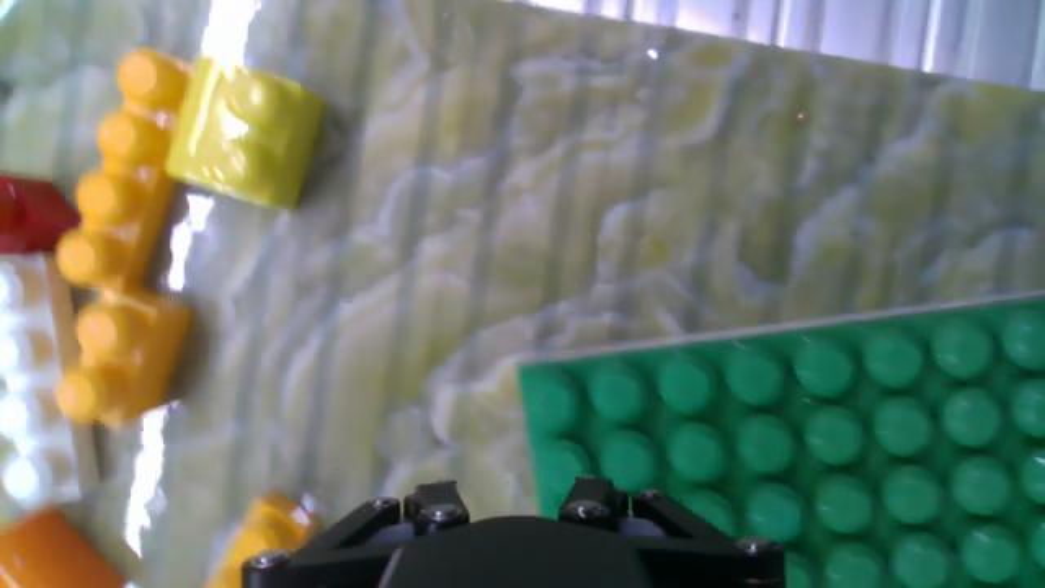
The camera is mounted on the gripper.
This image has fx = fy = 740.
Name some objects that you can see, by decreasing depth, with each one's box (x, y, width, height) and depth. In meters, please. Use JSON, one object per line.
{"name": "white toy block", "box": [0, 253, 98, 257], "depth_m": 0.385}
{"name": "yellow toy block", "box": [207, 495, 113, 93], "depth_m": 0.383}
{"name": "red toy block", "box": [0, 173, 80, 82], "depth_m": 0.376}
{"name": "yellow toy block", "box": [56, 49, 133, 242], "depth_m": 0.372}
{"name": "yellow toy block", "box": [56, 291, 135, 139], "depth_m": 0.364}
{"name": "yellow toy block", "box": [165, 59, 158, 150], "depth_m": 0.358}
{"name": "green building block baseplate", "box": [519, 296, 526, 292], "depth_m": 0.336}

